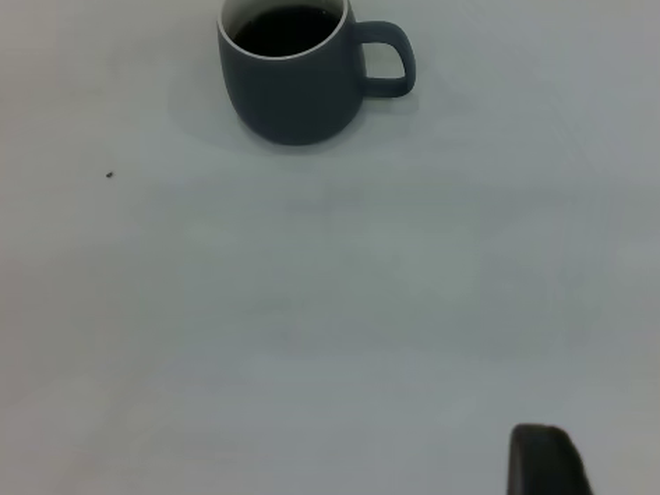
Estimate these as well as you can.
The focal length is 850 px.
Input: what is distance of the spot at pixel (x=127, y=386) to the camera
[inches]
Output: Around 19.7 in
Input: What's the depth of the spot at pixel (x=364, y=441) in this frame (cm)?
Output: Around 47.3 cm
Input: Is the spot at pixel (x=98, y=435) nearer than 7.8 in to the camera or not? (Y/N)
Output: N
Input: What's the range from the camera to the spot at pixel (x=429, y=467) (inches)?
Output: Around 18.2 in
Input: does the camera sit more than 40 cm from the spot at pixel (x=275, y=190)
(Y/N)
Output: Y
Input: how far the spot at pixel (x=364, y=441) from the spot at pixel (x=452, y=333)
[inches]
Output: Around 3.3 in
